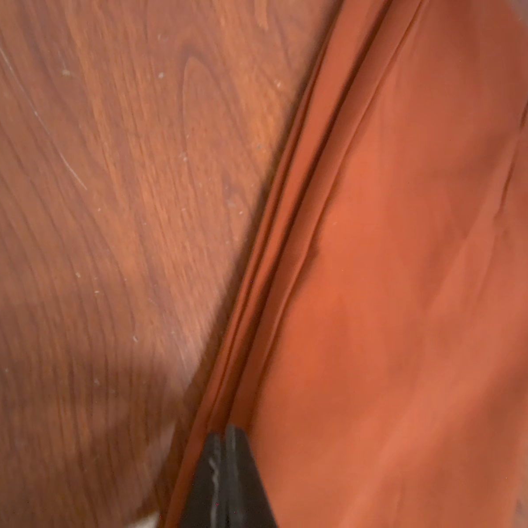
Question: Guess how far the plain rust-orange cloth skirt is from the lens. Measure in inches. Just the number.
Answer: 5.0

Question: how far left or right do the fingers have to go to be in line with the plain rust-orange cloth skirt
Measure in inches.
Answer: right 2.6

